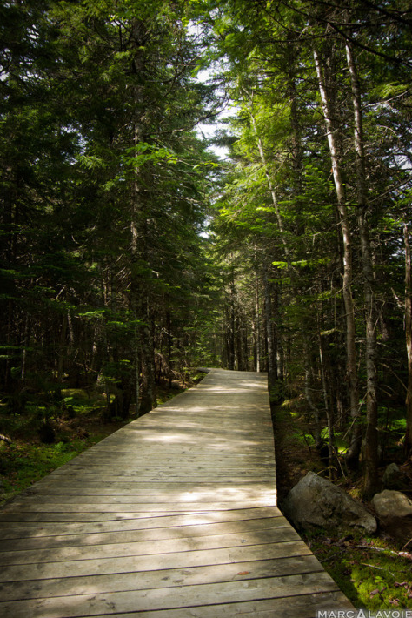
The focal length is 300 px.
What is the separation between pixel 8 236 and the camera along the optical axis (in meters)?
10.8

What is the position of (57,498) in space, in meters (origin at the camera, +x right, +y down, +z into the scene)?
(-1.91, 2.43, 3.94)

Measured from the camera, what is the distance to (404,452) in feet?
19.3

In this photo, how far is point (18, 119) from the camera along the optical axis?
9.93 meters

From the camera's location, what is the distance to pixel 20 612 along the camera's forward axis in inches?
90.1

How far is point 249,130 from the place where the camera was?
30.8 ft

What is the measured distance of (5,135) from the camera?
10.8 metres

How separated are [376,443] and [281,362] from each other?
37.8 feet

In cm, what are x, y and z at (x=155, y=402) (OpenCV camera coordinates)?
(-179, 329, 1071)

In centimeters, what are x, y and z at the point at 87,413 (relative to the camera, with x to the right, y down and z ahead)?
(-464, 406, 1193)

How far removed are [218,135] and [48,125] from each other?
13.9 m

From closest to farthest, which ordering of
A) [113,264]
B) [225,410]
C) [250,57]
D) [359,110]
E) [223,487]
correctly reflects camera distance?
1. [223,487]
2. [359,110]
3. [250,57]
4. [225,410]
5. [113,264]

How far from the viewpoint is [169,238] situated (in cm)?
1203

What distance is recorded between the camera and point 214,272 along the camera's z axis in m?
16.0

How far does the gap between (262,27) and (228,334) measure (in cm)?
2652

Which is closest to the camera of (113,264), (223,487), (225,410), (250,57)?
(223,487)

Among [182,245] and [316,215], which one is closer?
[316,215]

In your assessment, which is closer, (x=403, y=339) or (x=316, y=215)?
(x=316, y=215)

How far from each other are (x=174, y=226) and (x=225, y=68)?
521 cm

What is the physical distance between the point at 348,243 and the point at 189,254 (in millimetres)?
10107

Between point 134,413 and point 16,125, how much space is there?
35.9 feet

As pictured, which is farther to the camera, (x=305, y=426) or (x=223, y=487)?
(x=305, y=426)

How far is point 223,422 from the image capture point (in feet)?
26.2
